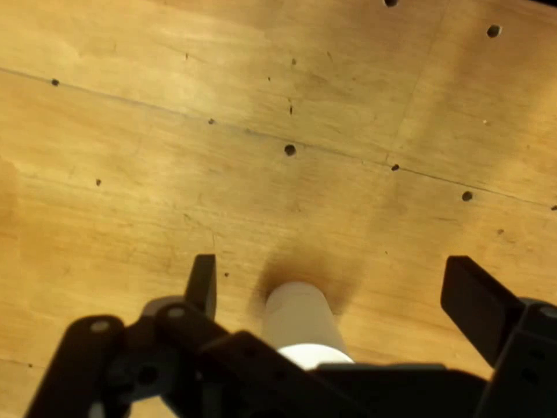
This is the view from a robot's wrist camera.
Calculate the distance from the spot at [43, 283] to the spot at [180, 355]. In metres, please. ~0.361 m.
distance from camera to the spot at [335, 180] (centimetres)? ~36.7 cm.
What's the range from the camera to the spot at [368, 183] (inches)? ~14.5 in.
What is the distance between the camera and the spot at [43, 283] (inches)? ~15.7 in.
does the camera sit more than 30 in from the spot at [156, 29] No.
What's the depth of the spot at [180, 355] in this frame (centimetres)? ~10.4 cm.
